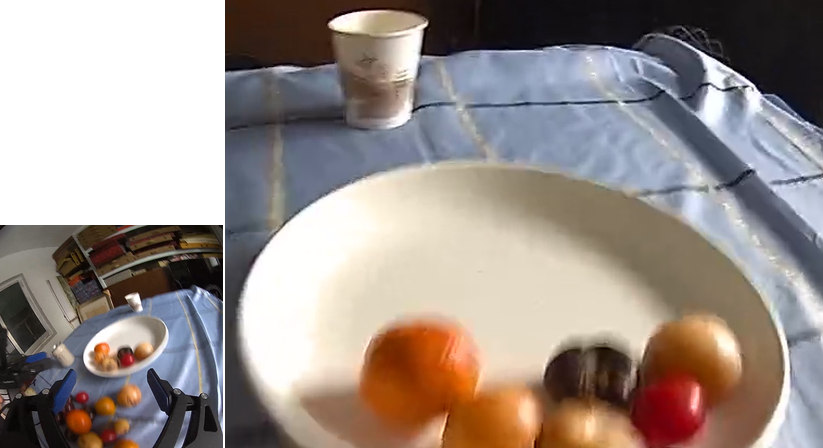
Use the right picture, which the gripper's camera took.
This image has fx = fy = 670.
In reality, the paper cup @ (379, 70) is 6.5 centimetres wide.
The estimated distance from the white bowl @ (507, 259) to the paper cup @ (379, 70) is 20.5 centimetres.
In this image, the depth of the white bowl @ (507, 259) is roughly 38.2 centimetres.
